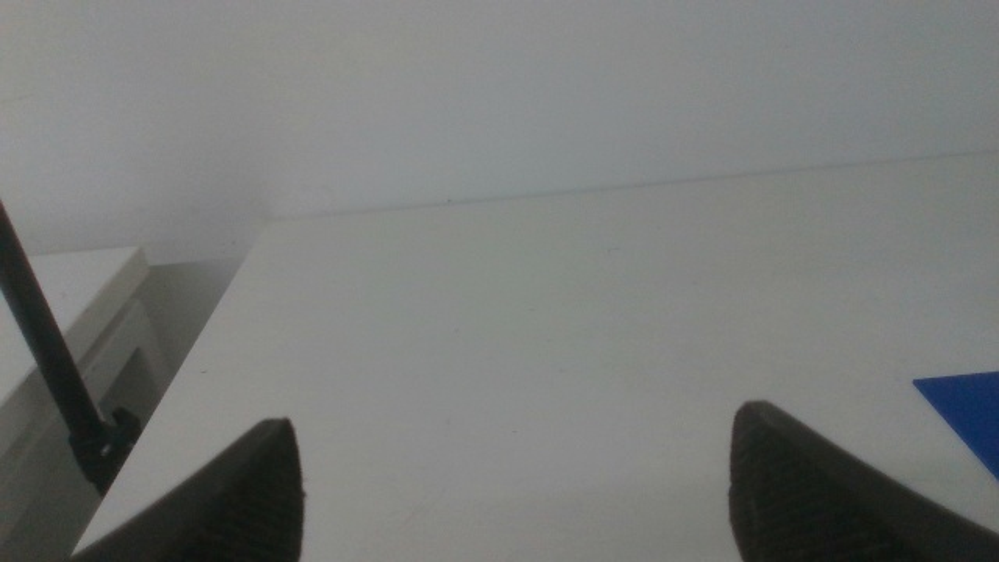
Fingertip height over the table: 16.4 cm.
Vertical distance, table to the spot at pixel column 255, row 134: 8.5 cm.
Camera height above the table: 24.7 cm.
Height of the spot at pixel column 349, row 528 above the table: 0.0 cm.
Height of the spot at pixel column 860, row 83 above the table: 7.3 cm.
